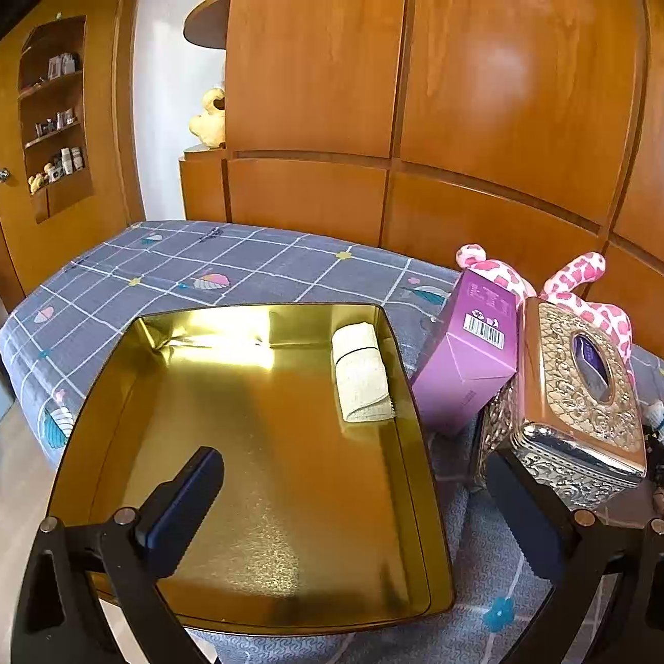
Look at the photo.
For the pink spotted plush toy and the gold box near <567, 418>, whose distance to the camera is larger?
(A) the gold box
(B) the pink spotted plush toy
(B) the pink spotted plush toy
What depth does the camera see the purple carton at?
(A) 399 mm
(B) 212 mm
(B) 212 mm
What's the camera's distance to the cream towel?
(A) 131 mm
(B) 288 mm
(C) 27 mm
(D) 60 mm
(B) 288 mm
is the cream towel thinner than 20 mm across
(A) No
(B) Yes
(A) No
